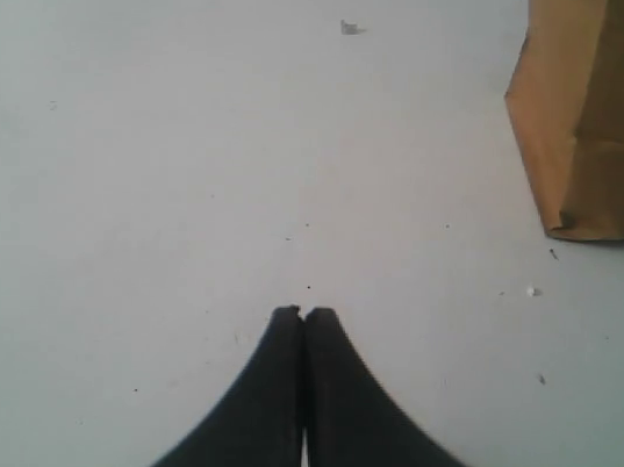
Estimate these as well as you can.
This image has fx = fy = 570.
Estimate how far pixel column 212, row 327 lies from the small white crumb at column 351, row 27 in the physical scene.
0.341 m.
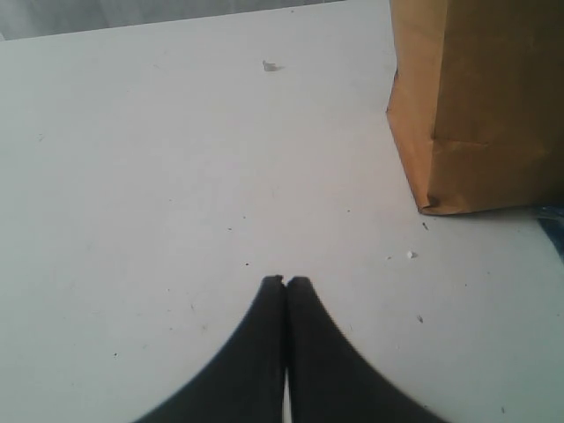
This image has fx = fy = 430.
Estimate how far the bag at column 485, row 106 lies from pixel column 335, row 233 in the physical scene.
0.129 m.
